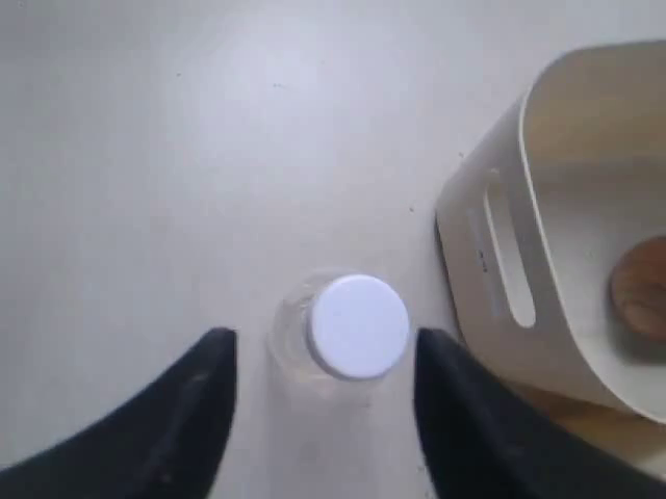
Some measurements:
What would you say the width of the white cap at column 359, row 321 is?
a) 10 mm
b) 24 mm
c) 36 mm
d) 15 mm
c)
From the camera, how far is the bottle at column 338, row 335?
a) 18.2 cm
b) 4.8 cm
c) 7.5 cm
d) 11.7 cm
a)
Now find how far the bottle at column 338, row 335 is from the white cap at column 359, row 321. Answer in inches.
0.4 in
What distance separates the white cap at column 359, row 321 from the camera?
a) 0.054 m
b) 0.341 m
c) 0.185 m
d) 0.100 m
c)
